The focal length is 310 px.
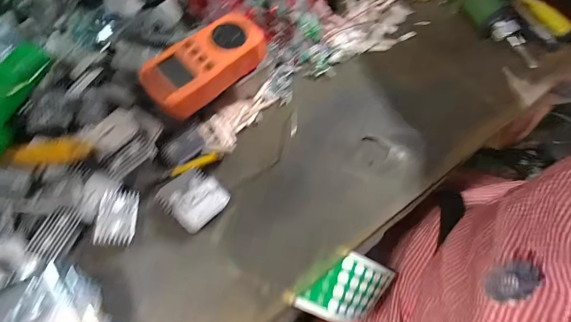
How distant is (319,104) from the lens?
0.37 meters

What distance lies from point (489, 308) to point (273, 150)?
9.13 inches

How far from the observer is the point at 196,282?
286 millimetres

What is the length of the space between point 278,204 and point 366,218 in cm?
8.9

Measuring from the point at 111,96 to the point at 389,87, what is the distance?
1.067 ft

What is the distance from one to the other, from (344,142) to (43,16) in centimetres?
40.8

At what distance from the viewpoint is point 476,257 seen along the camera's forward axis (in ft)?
0.88

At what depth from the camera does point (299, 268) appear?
0.29m

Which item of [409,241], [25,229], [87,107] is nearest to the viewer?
[25,229]

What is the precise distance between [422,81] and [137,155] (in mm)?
346

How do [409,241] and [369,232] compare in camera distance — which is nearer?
[369,232]

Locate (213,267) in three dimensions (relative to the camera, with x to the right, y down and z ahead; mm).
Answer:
(-68, 101, 289)

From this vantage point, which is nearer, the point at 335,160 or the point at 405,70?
the point at 335,160

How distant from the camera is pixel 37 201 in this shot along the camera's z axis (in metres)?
0.29

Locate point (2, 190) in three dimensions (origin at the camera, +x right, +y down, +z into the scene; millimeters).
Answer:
(-244, 25, 263)

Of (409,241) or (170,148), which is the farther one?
(409,241)

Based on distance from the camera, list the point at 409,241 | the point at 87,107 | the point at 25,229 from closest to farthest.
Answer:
the point at 25,229
the point at 87,107
the point at 409,241

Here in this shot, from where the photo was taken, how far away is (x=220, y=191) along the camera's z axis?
0.31 meters

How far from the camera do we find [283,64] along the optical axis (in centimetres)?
39.2

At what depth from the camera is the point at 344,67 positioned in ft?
1.29

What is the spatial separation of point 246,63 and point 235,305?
24.4 centimetres

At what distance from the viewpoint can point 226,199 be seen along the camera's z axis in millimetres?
306

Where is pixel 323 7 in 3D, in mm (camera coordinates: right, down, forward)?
(52, -208, 414)
